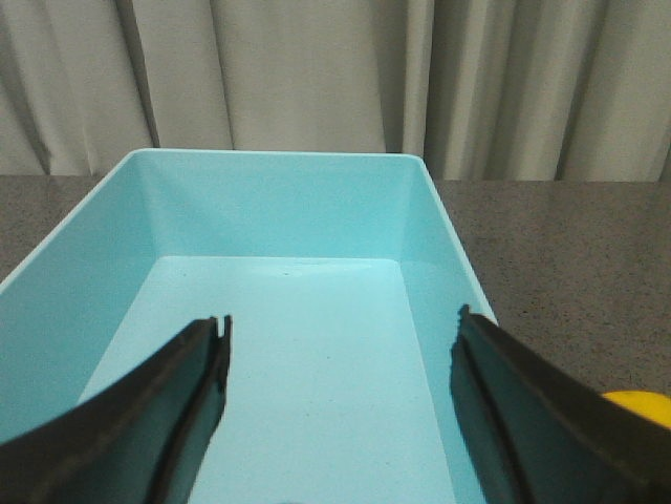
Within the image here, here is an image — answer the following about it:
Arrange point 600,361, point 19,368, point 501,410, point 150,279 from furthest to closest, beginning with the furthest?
point 150,279
point 600,361
point 19,368
point 501,410

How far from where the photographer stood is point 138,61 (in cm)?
57.9

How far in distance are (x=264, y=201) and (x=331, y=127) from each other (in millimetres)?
194

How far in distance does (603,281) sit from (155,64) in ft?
1.639

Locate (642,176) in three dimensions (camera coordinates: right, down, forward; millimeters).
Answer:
(387, -65, 657)

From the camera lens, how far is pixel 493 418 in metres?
0.094

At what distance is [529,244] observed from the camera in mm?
523

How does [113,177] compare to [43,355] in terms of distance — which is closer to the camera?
[43,355]

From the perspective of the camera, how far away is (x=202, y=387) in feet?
0.331

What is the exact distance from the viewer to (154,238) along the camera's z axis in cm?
45.9

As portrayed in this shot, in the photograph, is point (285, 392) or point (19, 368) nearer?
point (19, 368)

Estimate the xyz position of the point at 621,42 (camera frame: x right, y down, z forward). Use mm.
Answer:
(323, -211, 589)

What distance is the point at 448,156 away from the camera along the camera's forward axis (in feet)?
2.141

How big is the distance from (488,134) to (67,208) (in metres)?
0.504

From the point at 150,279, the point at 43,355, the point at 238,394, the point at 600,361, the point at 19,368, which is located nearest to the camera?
the point at 19,368

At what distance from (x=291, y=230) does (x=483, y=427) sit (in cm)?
37.5

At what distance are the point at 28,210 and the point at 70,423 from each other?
567 mm

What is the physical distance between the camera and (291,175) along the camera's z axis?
0.438m

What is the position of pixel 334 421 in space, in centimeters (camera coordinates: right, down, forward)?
(-0.1, 11.7, 31.5)

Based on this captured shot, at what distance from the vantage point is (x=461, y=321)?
0.113 metres

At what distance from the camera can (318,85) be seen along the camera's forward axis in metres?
0.583

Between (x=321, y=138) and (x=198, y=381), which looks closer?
(x=198, y=381)

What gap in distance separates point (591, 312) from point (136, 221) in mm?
380
